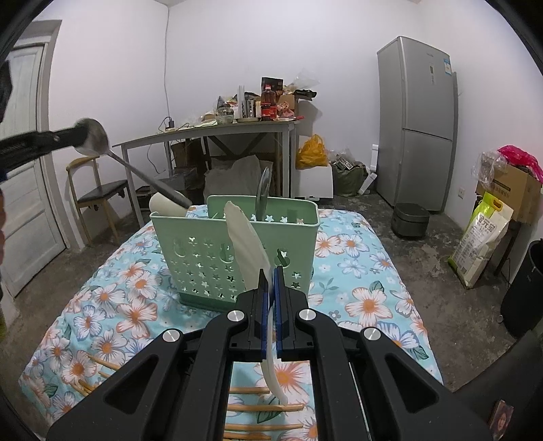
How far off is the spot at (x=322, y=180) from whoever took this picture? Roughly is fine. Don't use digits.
one hundred seventy-seven centimetres
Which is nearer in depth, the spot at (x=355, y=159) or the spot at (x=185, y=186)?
the spot at (x=185, y=186)
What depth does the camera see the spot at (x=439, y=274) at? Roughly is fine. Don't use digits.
ninety-one centimetres
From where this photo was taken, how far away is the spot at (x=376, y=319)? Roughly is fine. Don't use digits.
twenty-two centimetres
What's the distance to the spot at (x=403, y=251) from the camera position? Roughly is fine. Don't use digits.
one hundred fifteen centimetres
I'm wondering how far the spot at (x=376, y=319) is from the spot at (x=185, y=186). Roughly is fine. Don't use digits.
one hundred forty centimetres
